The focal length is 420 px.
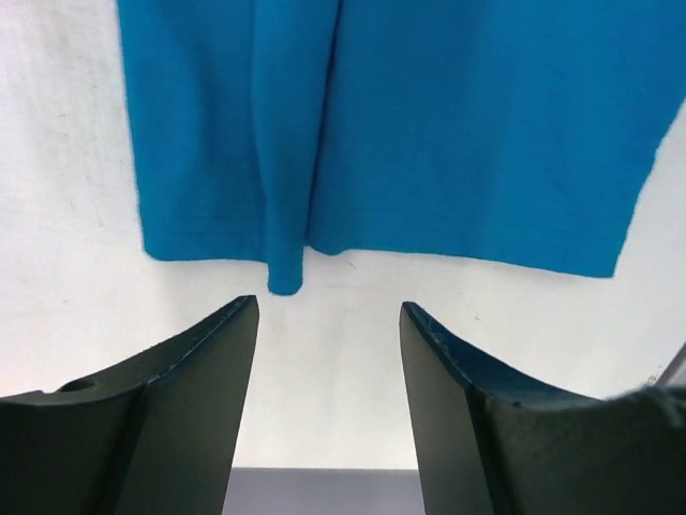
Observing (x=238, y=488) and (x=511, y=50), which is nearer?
(x=511, y=50)

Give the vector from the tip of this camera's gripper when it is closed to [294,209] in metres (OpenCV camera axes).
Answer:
(-0.015, -0.039, 0.028)

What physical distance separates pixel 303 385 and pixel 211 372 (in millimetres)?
153

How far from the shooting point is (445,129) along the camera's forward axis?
0.536ft

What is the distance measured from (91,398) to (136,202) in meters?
0.137

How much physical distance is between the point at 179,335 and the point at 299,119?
0.307 feet

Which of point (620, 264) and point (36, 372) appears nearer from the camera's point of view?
point (620, 264)

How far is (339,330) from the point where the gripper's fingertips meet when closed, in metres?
0.077

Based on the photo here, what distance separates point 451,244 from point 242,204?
94 millimetres

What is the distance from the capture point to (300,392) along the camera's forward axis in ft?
0.821

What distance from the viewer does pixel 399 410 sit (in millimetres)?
263

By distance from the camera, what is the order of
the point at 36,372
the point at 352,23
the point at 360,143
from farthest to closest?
the point at 36,372, the point at 360,143, the point at 352,23

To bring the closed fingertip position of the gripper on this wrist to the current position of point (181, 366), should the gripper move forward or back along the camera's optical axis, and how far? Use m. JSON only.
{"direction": "back", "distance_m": 0.063}

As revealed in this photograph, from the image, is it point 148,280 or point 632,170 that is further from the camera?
point 148,280

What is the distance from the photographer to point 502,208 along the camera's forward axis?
0.597ft

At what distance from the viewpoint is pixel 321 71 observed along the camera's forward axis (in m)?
0.150

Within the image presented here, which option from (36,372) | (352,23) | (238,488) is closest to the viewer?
(352,23)

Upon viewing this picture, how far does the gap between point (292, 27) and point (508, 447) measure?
0.141 meters

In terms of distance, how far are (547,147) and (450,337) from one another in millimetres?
104

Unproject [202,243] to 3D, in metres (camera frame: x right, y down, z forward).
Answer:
(-0.062, -0.009, 0.188)

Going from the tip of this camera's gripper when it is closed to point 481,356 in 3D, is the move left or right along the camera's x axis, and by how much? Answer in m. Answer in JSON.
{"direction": "right", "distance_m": 0.037}

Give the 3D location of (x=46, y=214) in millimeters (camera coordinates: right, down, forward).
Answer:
(-128, -21, 181)

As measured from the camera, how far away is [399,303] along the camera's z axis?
21.6cm

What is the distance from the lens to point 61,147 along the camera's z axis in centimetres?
16.5

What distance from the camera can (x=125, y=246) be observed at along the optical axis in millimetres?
191

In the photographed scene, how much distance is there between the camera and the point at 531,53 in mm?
149

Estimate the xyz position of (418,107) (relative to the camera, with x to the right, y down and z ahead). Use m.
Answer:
(0.029, -0.058, 0.159)
